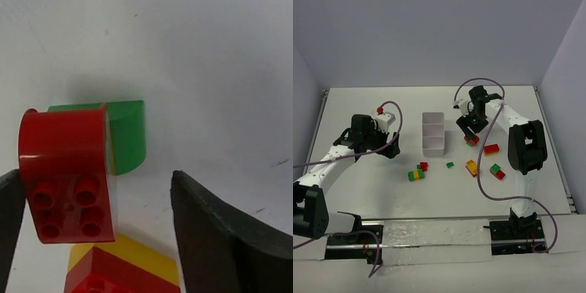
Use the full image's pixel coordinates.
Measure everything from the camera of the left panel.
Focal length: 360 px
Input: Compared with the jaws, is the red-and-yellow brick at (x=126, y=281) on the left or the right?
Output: right
